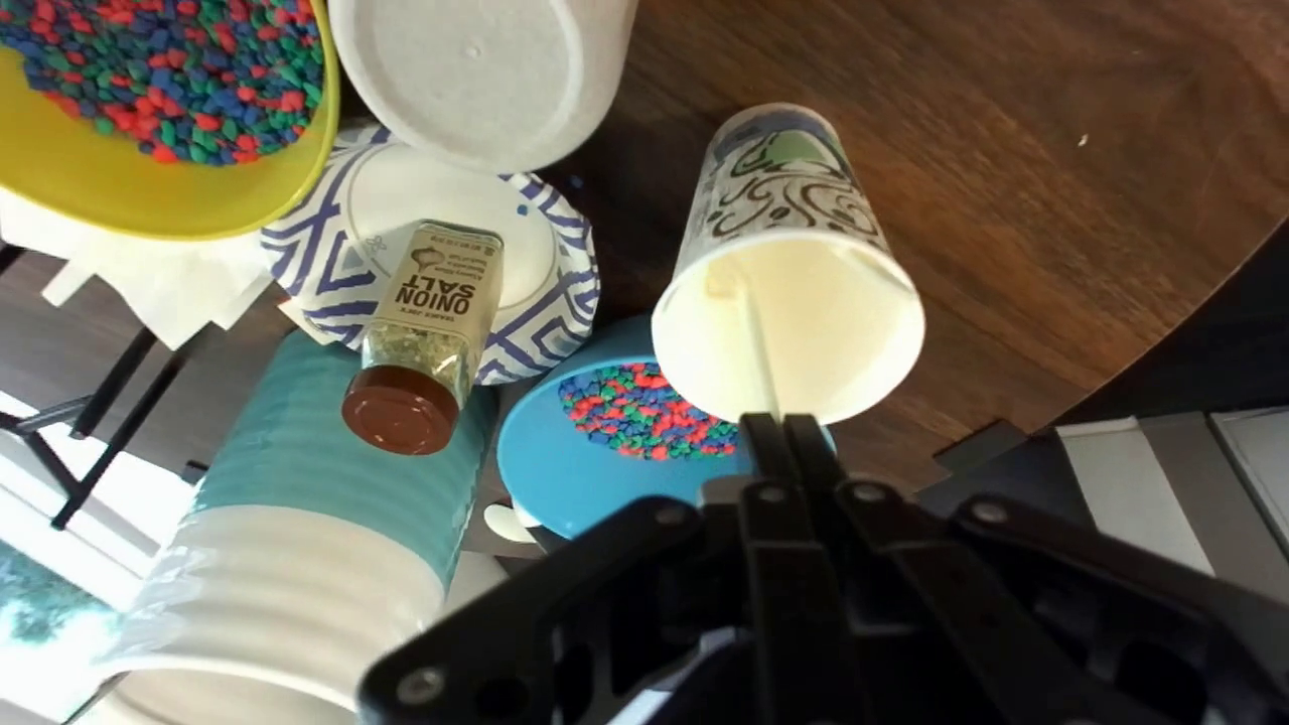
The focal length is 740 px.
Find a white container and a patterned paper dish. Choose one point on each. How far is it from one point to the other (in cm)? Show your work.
White container: at (485, 77), depth ≈ 20.3 cm
Patterned paper dish: at (333, 245), depth ≈ 36.0 cm
Gap across the image ≈ 11.1 cm
Depth gap = 36.0 - 20.3 = 15.7 cm
Total distance = √(gap across the image² + depth gap²) = √(11.1² + 15.7²) = 19.2 cm
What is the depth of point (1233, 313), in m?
1.477
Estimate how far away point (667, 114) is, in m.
0.319
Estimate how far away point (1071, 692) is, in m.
0.075
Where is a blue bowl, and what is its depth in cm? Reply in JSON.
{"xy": [570, 479], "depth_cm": 44.1}
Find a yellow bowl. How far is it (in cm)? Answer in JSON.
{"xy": [78, 169], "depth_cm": 30.0}
